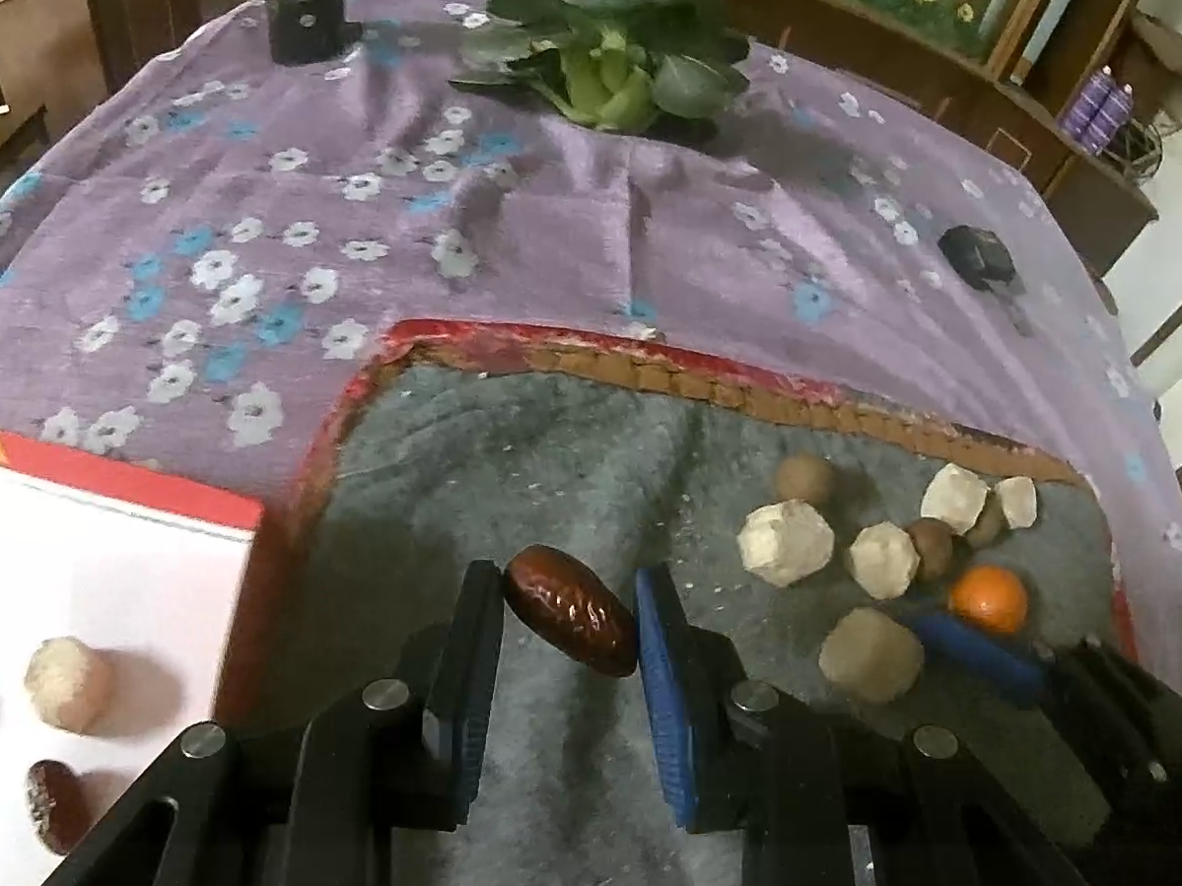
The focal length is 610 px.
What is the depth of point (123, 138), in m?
0.275
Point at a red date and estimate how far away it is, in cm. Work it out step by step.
Position in the image: (564, 603)
Edge pixels: (552, 645), (598, 579)
Size in the image = sqrt((598 - 552)**2 + (645 - 579)**2) = 80 px
Actual size ~ 1.6 cm
Distance from the camera = focal length * actual size / size in the image = 610 * 1.6 / 80 = 12.2 cm
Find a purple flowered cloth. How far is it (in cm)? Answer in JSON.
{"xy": [191, 274], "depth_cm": 23.2}
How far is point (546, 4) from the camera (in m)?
0.274
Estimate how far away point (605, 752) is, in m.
0.159
